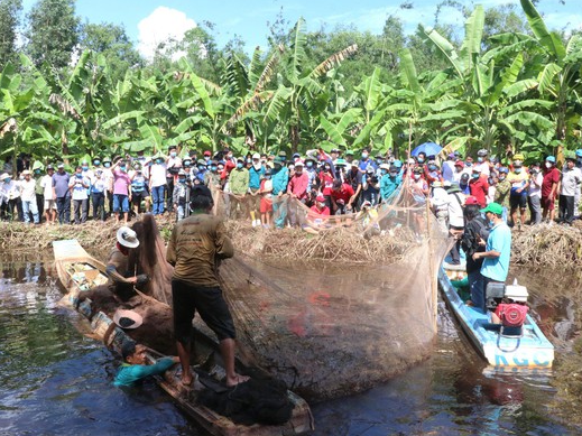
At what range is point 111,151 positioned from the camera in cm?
2228

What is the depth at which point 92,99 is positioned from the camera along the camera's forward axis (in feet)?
69.1

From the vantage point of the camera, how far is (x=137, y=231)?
856 centimetres

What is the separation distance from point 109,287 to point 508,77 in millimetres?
12114

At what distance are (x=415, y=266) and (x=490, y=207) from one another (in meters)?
1.21

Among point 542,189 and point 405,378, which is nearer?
point 405,378

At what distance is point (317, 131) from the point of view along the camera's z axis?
69.9ft

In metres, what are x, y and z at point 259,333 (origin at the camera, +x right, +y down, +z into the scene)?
(-0.33, 1.20, 6.66)

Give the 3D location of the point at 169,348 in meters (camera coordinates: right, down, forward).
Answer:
(-1.54, 1.66, 8.14)

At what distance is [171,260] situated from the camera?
625 centimetres

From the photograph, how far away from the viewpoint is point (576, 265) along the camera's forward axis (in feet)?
44.8

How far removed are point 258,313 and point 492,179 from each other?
33.8ft

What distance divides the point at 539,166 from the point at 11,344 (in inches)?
527

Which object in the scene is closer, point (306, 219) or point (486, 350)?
point (486, 350)

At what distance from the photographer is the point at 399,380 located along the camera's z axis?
23.8 ft

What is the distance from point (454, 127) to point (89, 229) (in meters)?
10.9

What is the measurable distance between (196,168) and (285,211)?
14.0 feet

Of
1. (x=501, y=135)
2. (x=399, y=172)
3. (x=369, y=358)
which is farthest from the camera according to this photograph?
(x=501, y=135)

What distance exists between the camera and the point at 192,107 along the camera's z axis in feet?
69.4

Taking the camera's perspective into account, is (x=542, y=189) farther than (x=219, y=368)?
Yes

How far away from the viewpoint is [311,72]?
19.2 meters

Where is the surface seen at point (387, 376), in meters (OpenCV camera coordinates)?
(1.08, 1.78, 7.22)

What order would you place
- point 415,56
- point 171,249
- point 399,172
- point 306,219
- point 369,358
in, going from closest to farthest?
1. point 171,249
2. point 369,358
3. point 306,219
4. point 399,172
5. point 415,56
